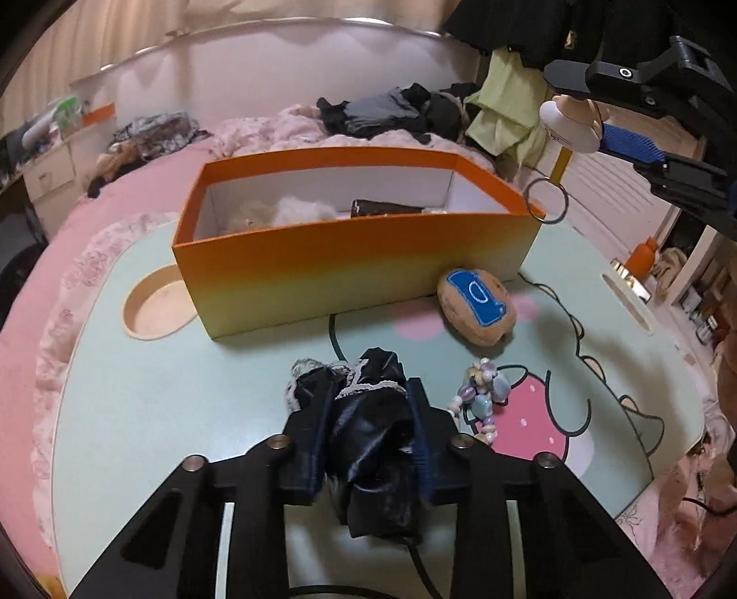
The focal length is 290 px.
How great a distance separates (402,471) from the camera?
0.08 metres

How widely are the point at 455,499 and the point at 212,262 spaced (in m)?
0.13

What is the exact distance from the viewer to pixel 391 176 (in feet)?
0.82

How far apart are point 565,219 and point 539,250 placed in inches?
30.93

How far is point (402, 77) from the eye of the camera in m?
1.05

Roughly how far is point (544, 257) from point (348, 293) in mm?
229

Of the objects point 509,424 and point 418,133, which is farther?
point 418,133

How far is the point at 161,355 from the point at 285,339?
0.08 metres

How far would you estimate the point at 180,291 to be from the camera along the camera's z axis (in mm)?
187

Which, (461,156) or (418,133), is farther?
(418,133)

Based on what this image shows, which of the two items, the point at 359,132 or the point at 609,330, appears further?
the point at 359,132

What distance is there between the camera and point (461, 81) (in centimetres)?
108.8

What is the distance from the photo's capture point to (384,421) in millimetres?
89

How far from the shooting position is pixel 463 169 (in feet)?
0.83

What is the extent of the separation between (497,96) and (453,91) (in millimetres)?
346

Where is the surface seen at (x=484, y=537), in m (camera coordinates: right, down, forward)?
(0.024, 0.049, 0.040)

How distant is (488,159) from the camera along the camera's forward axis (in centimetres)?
101.1

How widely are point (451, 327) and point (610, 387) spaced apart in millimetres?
142

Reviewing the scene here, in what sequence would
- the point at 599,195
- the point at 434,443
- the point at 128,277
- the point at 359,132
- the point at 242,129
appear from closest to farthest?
1. the point at 434,443
2. the point at 128,277
3. the point at 599,195
4. the point at 242,129
5. the point at 359,132

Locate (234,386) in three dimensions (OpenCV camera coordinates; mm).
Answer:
(-70, 44, 132)

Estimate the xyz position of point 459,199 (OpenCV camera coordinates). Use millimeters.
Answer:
(92, -103, 270)

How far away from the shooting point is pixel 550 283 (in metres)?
0.23

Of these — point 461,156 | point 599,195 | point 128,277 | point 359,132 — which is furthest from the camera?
point 359,132
